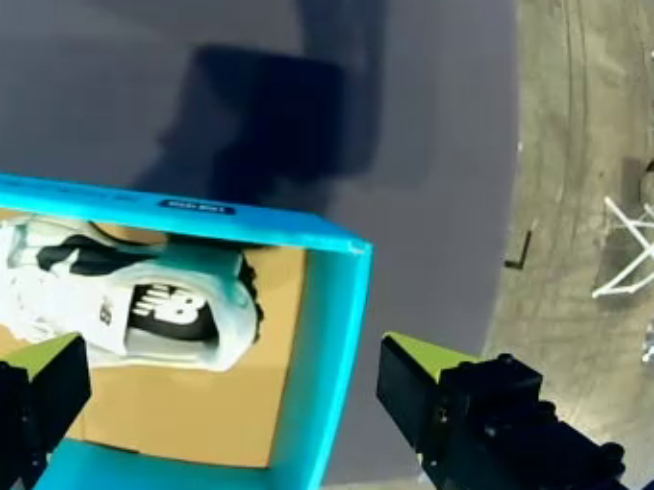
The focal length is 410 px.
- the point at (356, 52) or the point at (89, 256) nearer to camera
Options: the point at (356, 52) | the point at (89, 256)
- the point at (89, 256)
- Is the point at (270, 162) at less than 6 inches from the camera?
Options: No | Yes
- No
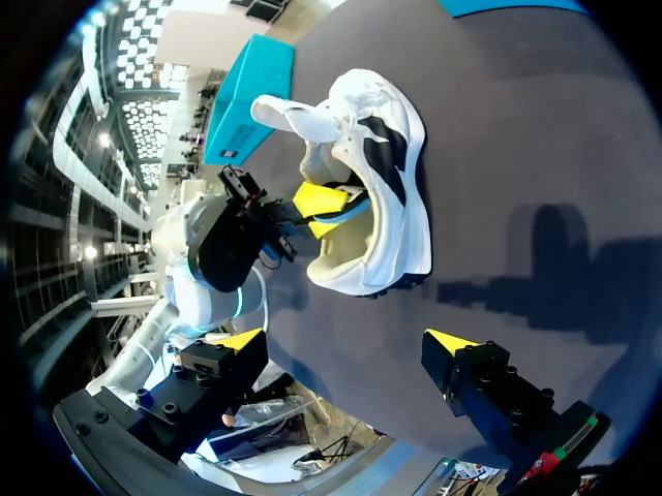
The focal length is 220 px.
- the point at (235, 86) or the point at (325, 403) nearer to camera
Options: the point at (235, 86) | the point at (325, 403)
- the point at (235, 86)
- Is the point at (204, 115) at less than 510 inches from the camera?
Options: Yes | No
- Yes
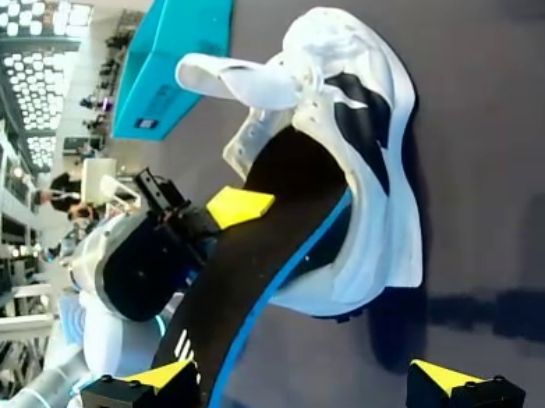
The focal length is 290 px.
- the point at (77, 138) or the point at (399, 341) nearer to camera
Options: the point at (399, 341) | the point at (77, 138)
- the point at (399, 341)
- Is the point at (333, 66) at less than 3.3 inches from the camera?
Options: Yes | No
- No
